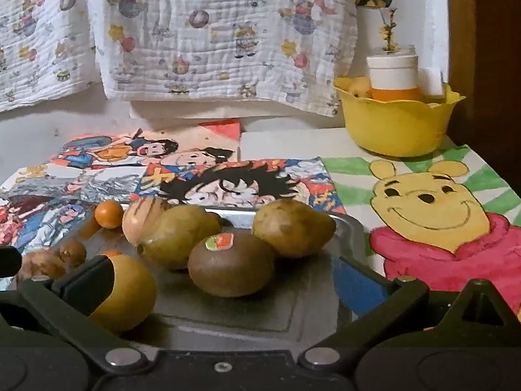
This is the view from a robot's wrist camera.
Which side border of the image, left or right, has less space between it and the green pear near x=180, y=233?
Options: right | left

left

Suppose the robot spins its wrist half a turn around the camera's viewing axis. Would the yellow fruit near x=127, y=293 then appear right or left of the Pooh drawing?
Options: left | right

right

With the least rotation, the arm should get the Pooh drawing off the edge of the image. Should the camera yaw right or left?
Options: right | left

left

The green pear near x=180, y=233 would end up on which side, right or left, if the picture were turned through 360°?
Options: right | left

left

